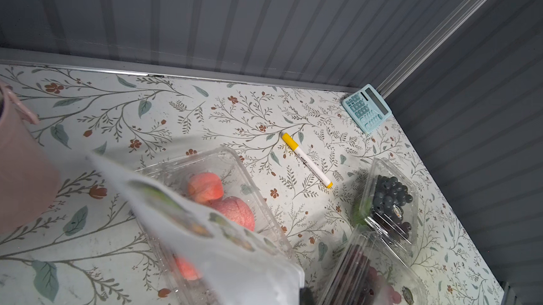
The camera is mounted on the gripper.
Query: How far left or right of the fingertips is the yellow-capped marker located at (292, 144)?
Result: 10 mm to the left.
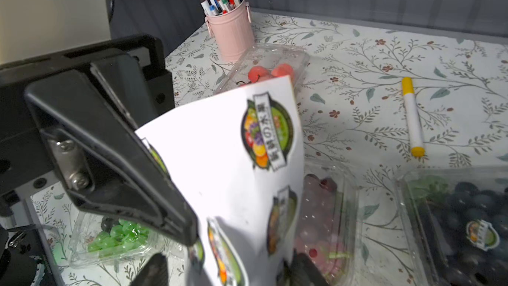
Query: How far left or right of the fingertips is the round fruit sticker located at (266, 124)?
Result: 9 mm to the right.
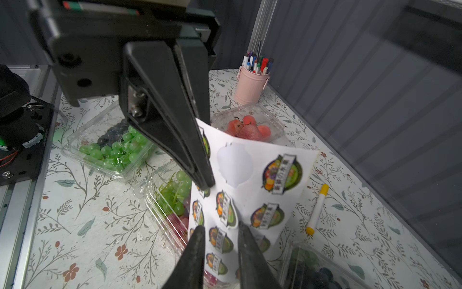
Query: How far left or right of the fingertips is the curled sticker sheet located at (262, 172)?
Result: 18 mm to the right.
